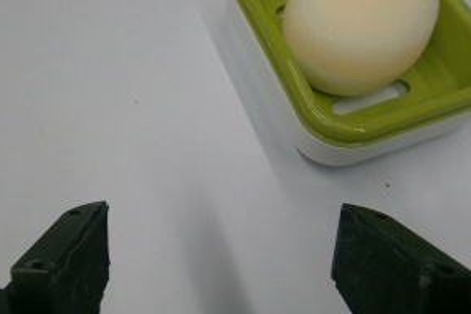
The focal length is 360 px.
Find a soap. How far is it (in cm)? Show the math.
Position in the image: (357, 38)
Edges: (290, 48), (425, 48)
Apparent size = 425 − 290 = 135 px
Actual size ≈ 5.6 cm
Distance = focal length × actual size ÷ apparent size = 360 × 5.6 ÷ 135 = 14.9 cm
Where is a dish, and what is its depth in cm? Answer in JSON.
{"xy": [366, 124], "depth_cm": 14.6}
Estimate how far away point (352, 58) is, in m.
0.154
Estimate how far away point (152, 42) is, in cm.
21.7
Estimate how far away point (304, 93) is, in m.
0.153
